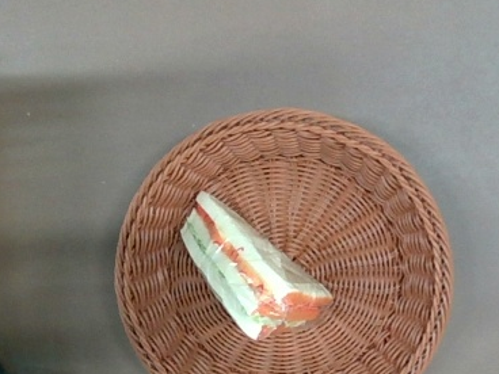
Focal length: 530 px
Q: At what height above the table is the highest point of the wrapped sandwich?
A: 10.3 cm
